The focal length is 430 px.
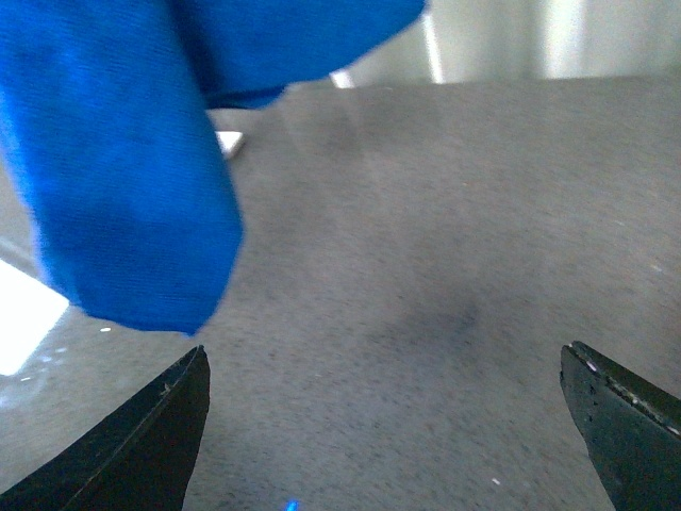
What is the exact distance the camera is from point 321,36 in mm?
233

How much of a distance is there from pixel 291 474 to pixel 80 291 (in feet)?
0.679

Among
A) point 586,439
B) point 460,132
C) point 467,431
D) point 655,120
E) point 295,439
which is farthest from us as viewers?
point 460,132

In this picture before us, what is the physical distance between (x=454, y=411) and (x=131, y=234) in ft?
0.821

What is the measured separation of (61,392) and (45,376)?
4.4cm

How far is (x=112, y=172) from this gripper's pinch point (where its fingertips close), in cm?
17.7

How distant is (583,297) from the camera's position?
331 millimetres

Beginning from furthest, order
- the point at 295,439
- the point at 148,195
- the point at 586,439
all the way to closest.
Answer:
the point at 295,439, the point at 148,195, the point at 586,439

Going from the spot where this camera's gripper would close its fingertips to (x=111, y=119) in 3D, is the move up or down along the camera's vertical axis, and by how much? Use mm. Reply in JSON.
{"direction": "up", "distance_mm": 89}

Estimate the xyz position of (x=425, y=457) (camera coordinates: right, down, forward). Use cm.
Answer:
(6.1, 14.2, 30.4)

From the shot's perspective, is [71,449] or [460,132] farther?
[460,132]

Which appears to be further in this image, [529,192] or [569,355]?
[529,192]

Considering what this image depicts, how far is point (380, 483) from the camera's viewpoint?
30.3 centimetres

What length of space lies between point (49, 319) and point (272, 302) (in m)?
0.336

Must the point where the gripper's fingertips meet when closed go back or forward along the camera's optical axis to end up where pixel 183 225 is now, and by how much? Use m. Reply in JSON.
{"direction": "forward", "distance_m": 0.136}

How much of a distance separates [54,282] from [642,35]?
568 mm

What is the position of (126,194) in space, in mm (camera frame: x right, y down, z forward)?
(-111, -34, 217)

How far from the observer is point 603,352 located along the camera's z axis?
303mm

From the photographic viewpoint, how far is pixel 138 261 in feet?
0.780

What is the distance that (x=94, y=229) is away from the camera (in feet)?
0.724

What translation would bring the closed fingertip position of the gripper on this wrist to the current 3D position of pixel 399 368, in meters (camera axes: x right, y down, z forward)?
(0.040, 0.067, 0.249)

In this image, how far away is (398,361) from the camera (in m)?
0.354

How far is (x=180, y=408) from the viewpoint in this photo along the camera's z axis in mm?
83

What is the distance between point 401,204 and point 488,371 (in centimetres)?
20.5

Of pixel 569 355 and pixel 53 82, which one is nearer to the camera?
pixel 569 355

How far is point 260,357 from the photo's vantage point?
40.4 centimetres

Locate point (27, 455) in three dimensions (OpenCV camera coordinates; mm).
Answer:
(-325, 201, 434)
